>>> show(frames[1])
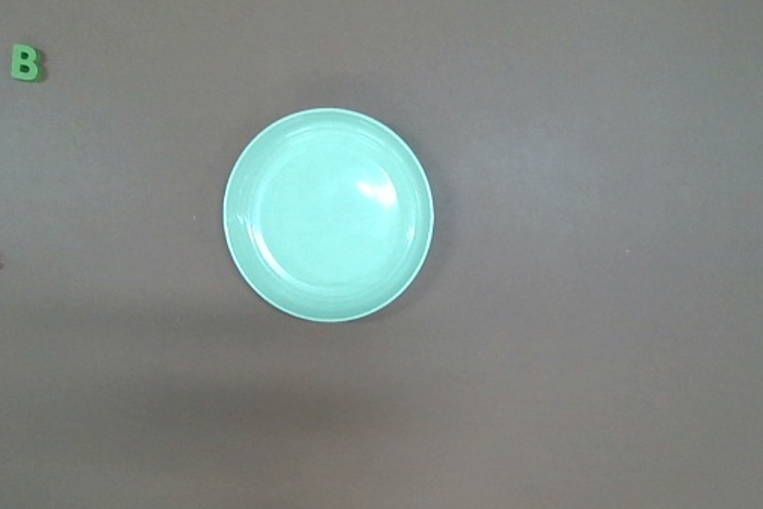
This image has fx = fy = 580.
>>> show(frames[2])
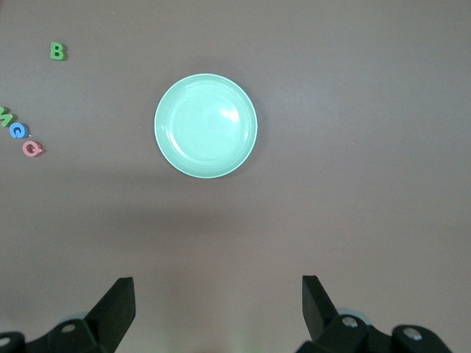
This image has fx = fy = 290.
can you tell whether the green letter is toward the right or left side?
left
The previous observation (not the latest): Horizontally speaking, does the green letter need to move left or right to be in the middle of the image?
right
